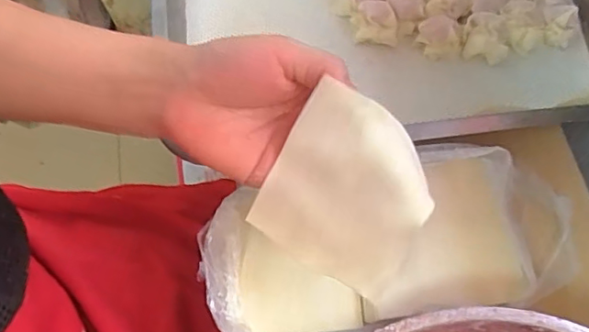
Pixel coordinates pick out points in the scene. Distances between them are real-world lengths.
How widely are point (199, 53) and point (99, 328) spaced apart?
0.233 metres

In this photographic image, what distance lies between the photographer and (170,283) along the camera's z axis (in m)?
0.452

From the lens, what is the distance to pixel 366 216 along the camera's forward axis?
0.910ft

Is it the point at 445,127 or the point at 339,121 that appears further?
the point at 445,127

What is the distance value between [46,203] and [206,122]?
0.231 m

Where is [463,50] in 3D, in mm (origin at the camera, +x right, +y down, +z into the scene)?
(133, -90, 431)

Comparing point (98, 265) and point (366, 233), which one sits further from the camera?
point (98, 265)

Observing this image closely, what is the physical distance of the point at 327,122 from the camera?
0.294 metres

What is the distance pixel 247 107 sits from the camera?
30.6 centimetres

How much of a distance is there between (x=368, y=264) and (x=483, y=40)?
0.230 m

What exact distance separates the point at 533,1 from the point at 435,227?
20.5 cm

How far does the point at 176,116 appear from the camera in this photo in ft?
0.995

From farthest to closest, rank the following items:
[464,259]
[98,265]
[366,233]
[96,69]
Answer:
[98,265], [464,259], [96,69], [366,233]

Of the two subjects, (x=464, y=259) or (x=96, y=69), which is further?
(x=464, y=259)

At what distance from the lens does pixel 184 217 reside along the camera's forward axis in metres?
0.482

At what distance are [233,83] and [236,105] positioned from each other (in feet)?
0.040

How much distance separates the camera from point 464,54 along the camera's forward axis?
431 mm

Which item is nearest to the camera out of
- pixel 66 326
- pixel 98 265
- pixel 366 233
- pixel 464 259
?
pixel 366 233

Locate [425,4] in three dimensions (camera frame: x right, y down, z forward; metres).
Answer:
(0.102, -0.127, 0.430)

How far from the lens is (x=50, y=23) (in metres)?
0.328

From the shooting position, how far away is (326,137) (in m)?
0.295

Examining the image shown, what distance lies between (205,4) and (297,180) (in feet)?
0.853

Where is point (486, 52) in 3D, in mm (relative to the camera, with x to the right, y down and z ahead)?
(148, -87, 423)
